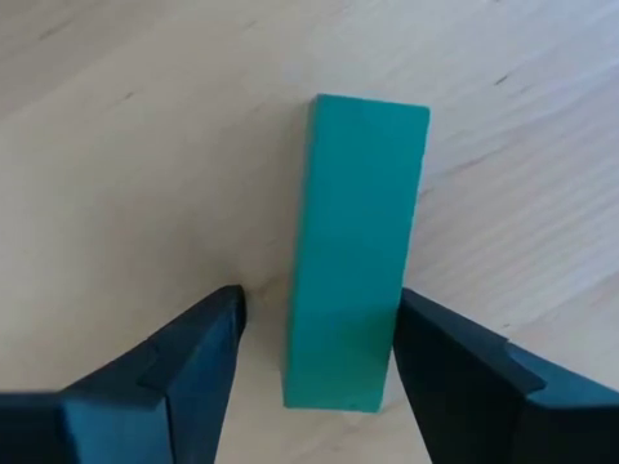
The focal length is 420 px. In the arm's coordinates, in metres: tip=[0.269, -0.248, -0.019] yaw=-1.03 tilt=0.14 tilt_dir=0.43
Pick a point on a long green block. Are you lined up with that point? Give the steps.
Long green block: pixel (355, 245)
Spot straight below the gripper: (319, 300)
Offset right in the image ≈ 0.005 m
Offset up in the image ≈ 0.019 m
Image right, in the arm's axes = (cos(yaw), sin(yaw)) = (cos(-1.03), sin(-1.03)) = (0.515, -0.857)
Image up, in the arm's axes = (-sin(yaw), cos(yaw)) = (0.857, 0.515)
Move = offset right * image right + offset up * image up = 0.005 * (0.515, -0.857) + 0.019 * (0.857, 0.515) = (0.019, 0.006) m
Target = tip + move = (0.269, -0.248) + (0.019, 0.006) = (0.288, -0.242) m
Distance to move = sqrt(0.019^2 + 0.006^2) = 0.01992 m
Lined up (within 0.02 m)? 0.01992 < 0.02, so yes
